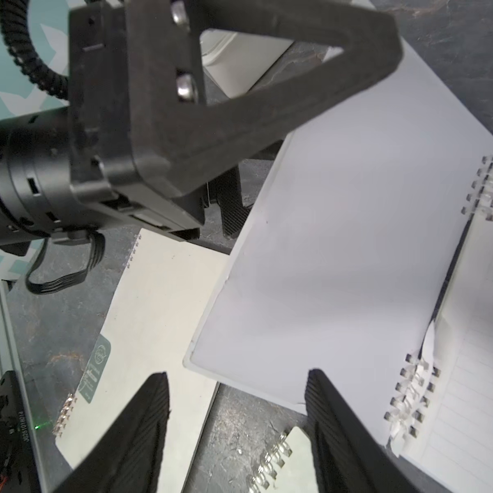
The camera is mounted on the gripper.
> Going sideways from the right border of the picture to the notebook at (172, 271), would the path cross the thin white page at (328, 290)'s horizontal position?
yes
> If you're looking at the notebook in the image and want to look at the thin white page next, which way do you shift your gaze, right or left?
right
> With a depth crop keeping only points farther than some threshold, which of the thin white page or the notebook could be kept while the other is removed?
the notebook
